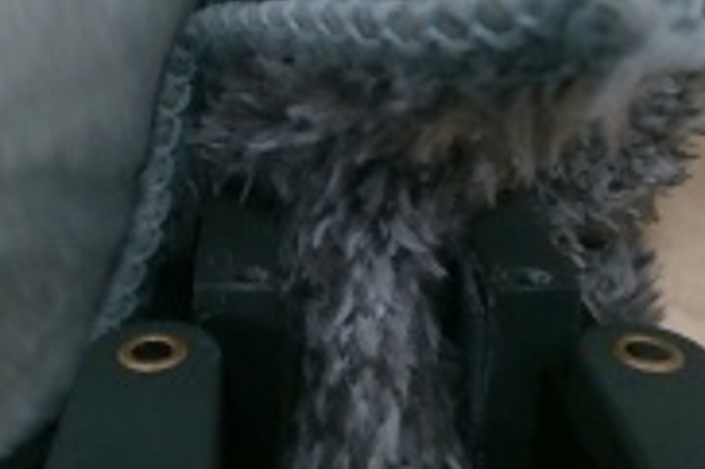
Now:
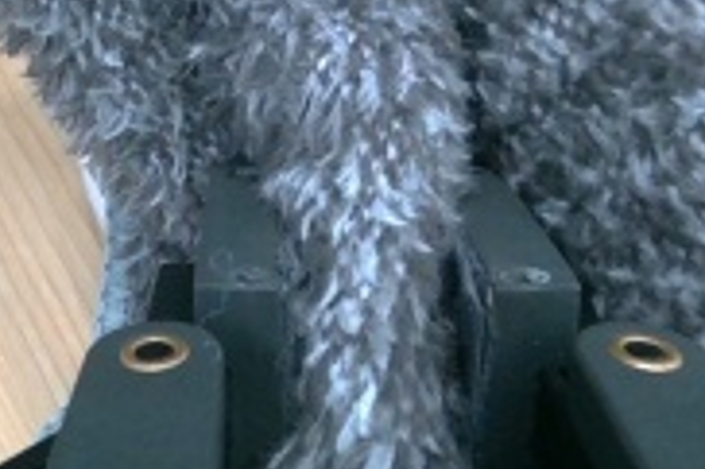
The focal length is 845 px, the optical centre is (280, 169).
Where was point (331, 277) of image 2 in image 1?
moved
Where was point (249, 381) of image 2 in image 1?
moved
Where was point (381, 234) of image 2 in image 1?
moved
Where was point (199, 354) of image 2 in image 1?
on the gripper
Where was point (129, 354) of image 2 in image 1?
on the gripper
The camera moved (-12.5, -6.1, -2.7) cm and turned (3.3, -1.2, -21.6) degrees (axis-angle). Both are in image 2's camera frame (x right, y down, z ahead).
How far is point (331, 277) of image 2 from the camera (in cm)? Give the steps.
Same point in image 1: it moved, so can't triangulate
Estimated depth ≈ 8.2 cm
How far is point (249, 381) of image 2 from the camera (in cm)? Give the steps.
Same point in image 1: it moved, so can't triangulate
Estimated depth ≈ 7.8 cm
